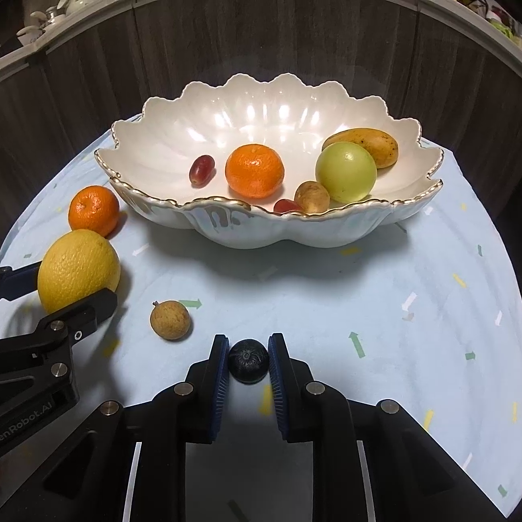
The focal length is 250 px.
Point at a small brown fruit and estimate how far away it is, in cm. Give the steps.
Location: (169, 316)
Opposite edges: (170, 300), (170, 340)
Span in pixels = 340 - 300 = 40 px
True span ~ 2.2 cm
Distance from the camera = focal length * true span / span in pixels = 250 * 2.2 / 40 = 13.8 cm
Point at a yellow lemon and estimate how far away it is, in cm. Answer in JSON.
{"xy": [80, 265], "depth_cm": 11.5}
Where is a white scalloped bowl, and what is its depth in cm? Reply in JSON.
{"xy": [285, 115], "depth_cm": 25.5}
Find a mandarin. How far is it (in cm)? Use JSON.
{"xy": [254, 169], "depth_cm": 16.6}
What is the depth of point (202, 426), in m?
0.065
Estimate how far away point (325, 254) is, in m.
0.164
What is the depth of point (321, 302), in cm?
14.4
